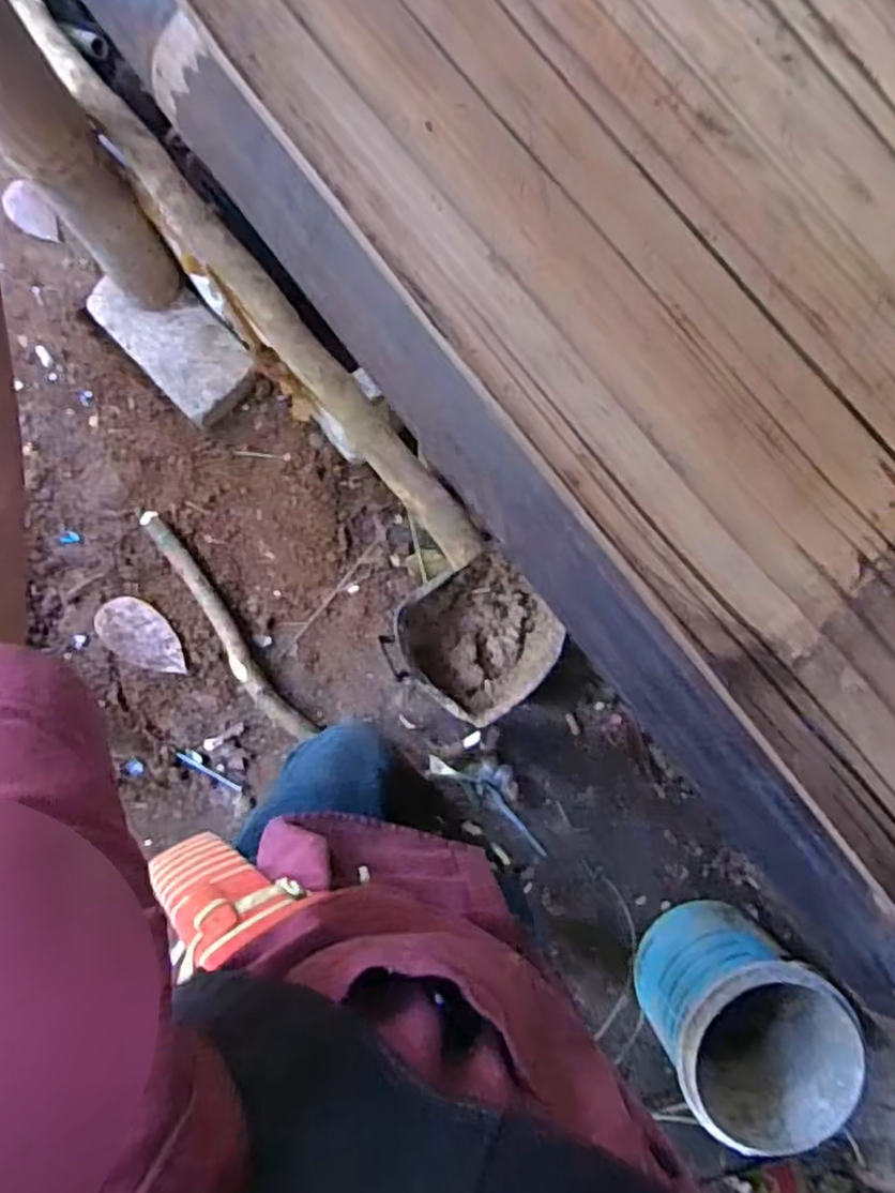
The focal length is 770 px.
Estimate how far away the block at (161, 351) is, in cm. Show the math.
Edge pixels: (106, 277), (232, 410)
Actual span ≈ 22.7 cm
Span in the image = √((232 − 106)² + (410 − 277)²) = 183 px
Distance = focal length × actual span ÷ span in the image = 770 × 22.7 ÷ 183 = 95.5 cm
